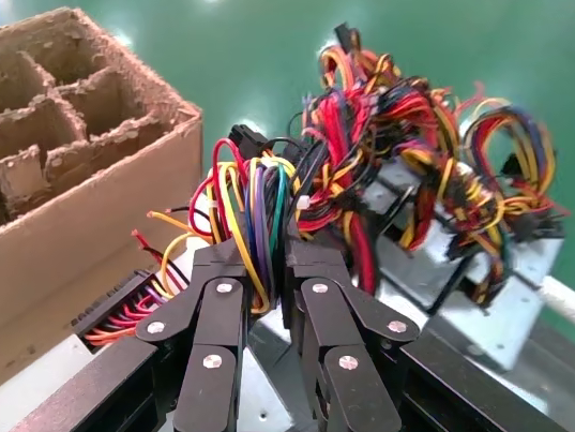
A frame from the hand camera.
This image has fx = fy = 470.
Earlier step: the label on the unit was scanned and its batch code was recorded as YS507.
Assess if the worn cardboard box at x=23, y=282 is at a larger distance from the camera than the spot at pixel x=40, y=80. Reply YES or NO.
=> NO
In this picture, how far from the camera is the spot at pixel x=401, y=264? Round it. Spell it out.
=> thirty-eight centimetres
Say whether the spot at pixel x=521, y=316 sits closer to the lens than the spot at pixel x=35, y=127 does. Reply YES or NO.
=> YES
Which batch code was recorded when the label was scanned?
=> The recorded batch code was YS507.
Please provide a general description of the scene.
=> A black two-jawed gripper is positioned at a bundle of multicoloured wires. Further tangled cable bundles and metallic casings lie behind it on a green surface. A worn, divided cardboard container stands on the left.
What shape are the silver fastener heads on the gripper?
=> The silver fastener heads are round.
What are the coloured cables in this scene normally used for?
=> Carrying electrical power
